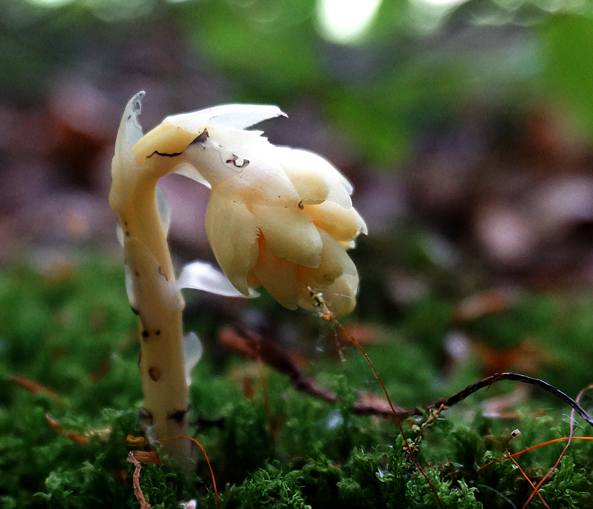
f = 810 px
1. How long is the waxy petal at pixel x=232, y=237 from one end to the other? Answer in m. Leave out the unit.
0.015
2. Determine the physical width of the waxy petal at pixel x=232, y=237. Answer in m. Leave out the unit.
0.006
